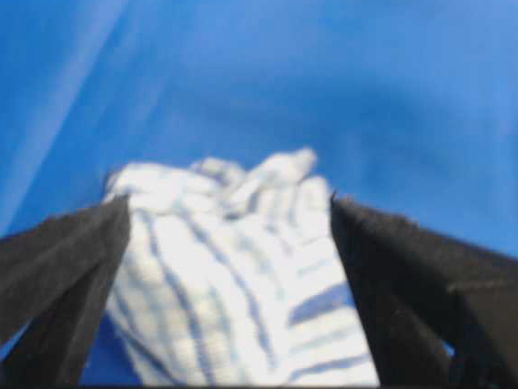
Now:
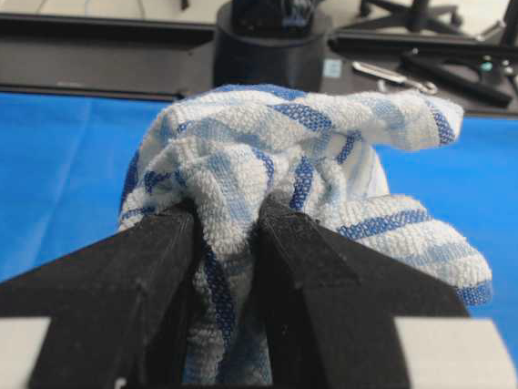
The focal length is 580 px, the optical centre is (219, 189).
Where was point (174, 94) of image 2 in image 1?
out of view
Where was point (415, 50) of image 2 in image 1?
out of view
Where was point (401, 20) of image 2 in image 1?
out of view
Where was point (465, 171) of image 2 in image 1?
out of view
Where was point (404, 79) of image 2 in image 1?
out of view
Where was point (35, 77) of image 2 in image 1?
out of view
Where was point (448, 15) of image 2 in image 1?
out of view
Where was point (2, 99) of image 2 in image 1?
out of view
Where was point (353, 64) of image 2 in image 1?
out of view
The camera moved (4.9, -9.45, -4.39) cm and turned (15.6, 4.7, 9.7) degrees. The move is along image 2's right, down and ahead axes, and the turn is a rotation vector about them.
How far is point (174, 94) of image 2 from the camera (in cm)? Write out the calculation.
In image 1: out of view, so can't triangulate
Depth by eye ≈ 69.2 cm
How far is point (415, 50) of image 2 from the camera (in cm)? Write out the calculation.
In image 1: out of view, so can't triangulate
Depth by eye ≈ 78.9 cm
